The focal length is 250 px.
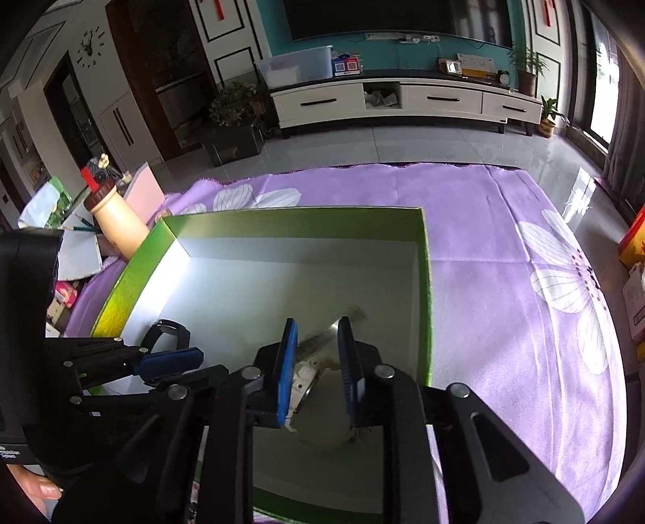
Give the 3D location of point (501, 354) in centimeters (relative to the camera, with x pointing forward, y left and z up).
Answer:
(15.3, -15.0, -7.6)

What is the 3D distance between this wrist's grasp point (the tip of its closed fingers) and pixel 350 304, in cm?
9.0

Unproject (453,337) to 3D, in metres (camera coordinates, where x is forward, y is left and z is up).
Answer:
(0.175, -0.110, -0.061)

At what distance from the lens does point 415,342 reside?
0.155 metres

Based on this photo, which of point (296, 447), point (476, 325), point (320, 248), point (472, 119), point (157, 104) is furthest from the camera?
point (157, 104)

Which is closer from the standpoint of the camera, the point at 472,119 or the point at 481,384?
the point at 481,384

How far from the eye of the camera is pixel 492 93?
1074 millimetres

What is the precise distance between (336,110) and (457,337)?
164.1cm

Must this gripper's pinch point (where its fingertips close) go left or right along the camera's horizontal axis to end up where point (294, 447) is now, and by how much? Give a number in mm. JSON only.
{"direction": "left", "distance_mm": 19}

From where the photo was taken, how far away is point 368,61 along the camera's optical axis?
1.337 metres

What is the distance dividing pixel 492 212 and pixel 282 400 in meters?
0.313

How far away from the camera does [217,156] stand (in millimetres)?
1527

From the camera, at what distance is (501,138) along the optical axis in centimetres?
125.7

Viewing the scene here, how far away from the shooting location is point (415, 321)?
170 mm

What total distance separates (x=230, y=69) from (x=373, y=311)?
2.088m

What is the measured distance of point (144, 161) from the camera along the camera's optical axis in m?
2.075

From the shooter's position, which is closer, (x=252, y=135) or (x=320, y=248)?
(x=320, y=248)

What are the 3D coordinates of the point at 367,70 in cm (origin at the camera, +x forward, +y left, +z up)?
(135.8, -34.4, 136.9)

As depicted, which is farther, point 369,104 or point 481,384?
point 369,104

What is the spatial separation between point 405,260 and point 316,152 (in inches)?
53.97

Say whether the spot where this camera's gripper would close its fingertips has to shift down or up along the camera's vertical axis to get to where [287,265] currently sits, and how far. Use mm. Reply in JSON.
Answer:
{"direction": "up", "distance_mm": 33}

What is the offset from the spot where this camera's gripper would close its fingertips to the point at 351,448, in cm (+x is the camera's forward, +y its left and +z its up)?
(0.6, -2.1, -9.3)

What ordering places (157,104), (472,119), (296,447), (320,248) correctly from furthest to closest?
(157,104) > (472,119) > (320,248) > (296,447)

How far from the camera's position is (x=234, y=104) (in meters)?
1.470

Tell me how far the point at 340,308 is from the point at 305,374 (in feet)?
0.267

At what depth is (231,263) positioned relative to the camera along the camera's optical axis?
0.277 m

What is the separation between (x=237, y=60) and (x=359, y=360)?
211.7 cm
